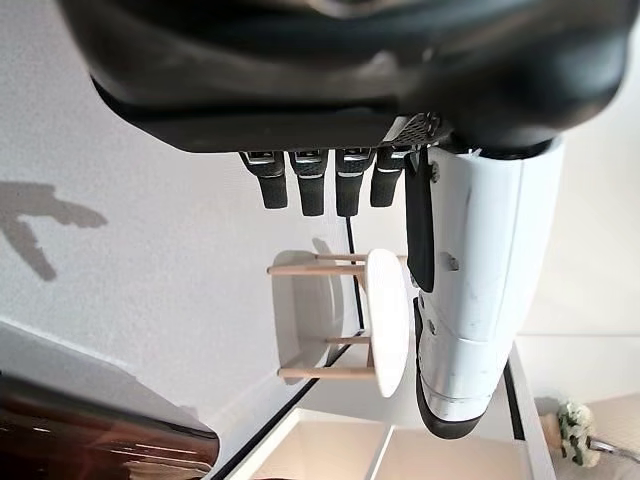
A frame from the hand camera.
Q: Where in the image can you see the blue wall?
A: I don't see the blue wall anywhere in the frame.
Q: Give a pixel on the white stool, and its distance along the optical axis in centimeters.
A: (388, 323), 96.2 centimetres
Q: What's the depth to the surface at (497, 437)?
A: About 79.2 centimetres.
